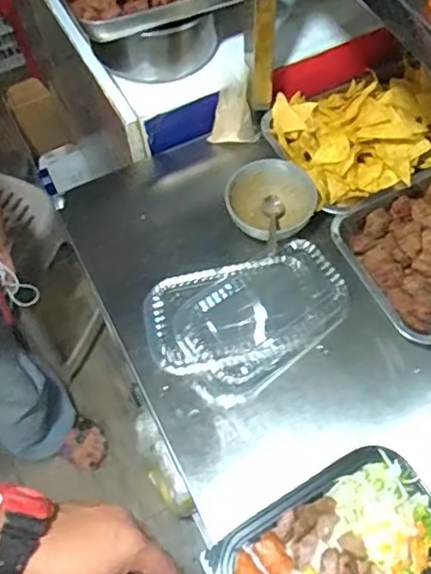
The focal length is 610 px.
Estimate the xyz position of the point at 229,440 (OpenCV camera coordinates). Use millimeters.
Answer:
(17, 168, 686)

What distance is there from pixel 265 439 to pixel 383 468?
0.429 feet

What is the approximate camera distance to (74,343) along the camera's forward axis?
1556 mm

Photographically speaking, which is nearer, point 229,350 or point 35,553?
point 35,553

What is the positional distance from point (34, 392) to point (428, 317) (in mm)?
743

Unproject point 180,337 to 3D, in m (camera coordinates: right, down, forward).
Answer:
(-0.039, 0.057, 0.706)

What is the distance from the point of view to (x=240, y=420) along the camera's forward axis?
69.8 cm

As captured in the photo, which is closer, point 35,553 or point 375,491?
point 35,553

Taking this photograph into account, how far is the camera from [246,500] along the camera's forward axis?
691 millimetres

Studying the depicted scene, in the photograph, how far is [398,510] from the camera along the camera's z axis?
58.4 cm

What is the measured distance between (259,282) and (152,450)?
24.28 inches

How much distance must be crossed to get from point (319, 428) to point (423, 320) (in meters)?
0.18

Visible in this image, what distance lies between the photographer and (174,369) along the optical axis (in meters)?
0.72

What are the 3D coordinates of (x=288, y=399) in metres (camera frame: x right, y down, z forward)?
(0.084, 0.127, 0.702)

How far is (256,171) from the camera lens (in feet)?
2.56

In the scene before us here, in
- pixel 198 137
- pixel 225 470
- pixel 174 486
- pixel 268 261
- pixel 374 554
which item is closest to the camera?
pixel 374 554

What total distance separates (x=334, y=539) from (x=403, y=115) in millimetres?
515

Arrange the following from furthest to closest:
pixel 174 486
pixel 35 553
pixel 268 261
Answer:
1. pixel 174 486
2. pixel 268 261
3. pixel 35 553

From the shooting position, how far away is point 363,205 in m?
0.78

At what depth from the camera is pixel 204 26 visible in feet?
2.66

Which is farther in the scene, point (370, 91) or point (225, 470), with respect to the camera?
point (370, 91)

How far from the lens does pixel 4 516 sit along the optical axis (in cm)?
46.9

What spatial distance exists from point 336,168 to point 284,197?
3.07 inches
